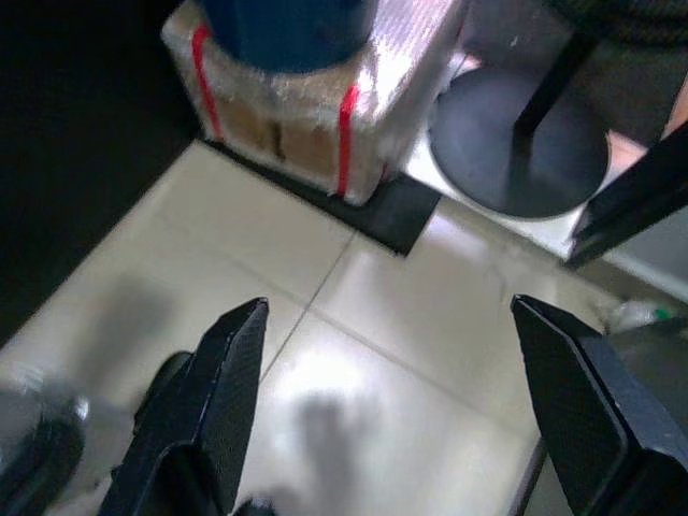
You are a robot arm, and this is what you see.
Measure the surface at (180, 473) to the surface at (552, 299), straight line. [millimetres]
813 millimetres.
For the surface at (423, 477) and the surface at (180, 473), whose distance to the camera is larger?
The surface at (423, 477).
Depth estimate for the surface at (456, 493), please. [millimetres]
659 millimetres.
